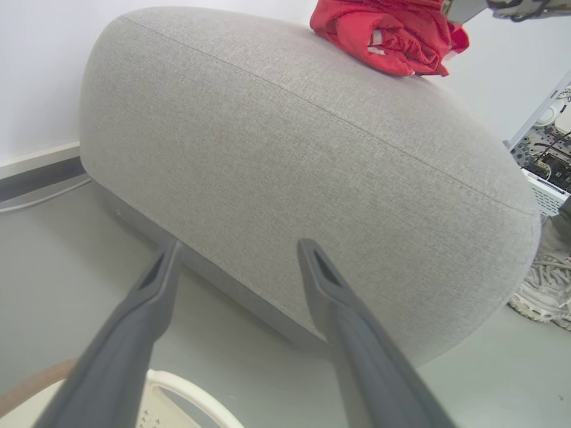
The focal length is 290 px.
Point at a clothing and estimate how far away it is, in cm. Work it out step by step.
Position in the image: (386, 30)
Edge pixels: (324, 38), (468, 38)
Span in pixels = 468 − 324 = 144 px
Real span ≈ 18.7 cm
Distance from the camera = focal length × real span ÷ span in pixels = 290 × 18.7 ÷ 144 = 37.7 cm
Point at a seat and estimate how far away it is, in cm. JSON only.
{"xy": [280, 149], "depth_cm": 28.0}
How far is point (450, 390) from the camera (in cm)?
49.5
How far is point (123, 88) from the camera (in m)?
0.339
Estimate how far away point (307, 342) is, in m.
0.371
